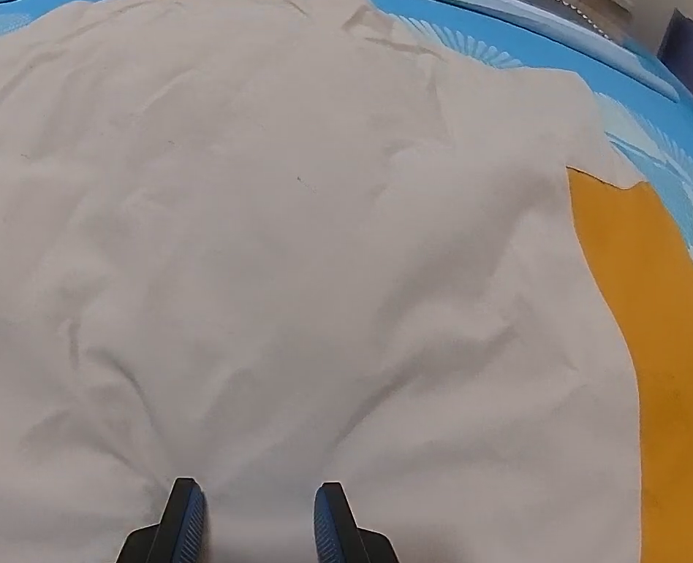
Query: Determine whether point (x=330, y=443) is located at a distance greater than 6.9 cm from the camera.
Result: yep
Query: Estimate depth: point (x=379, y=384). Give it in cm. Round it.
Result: 14 cm
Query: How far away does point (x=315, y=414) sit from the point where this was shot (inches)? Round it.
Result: 5 in
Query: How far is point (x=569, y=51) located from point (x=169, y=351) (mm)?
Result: 792 mm
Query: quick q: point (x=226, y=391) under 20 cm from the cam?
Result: yep
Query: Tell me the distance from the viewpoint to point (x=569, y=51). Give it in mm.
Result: 628 mm
